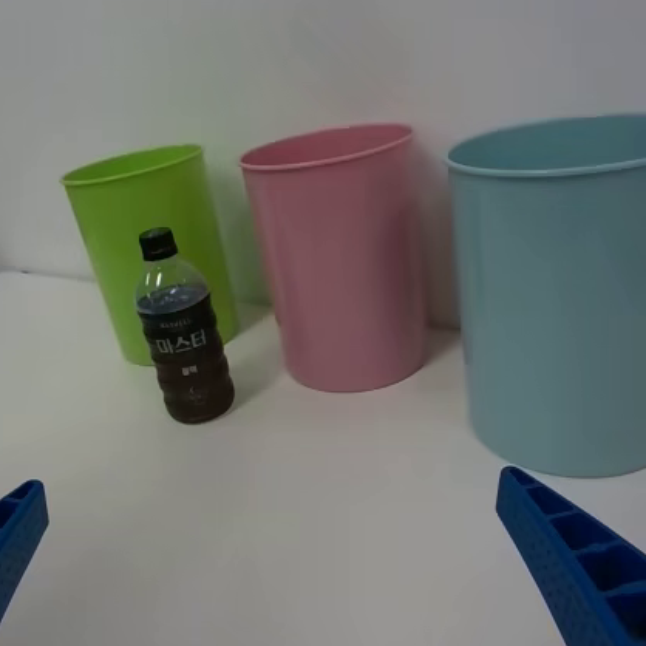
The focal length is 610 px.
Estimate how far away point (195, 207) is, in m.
0.66
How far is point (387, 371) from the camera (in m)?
0.57
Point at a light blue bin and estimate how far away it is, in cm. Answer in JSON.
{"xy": [561, 292], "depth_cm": 36.5}
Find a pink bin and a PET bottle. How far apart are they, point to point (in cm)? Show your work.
Pink bin: at (334, 255), depth ≈ 51.6 cm
PET bottle: at (186, 329), depth ≈ 53.5 cm
Offset in the image plane ≈ 14.3 cm
Depth offset = 53.5 − 51.6 = 1.9 cm
Straight-line distance = √(offset in the image plane² + depth offset²) = √(14.3² + 1.9²) = 14.4 cm
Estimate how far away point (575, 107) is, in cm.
49.6
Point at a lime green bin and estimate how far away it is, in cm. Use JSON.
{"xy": [142, 200], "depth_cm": 61.5}
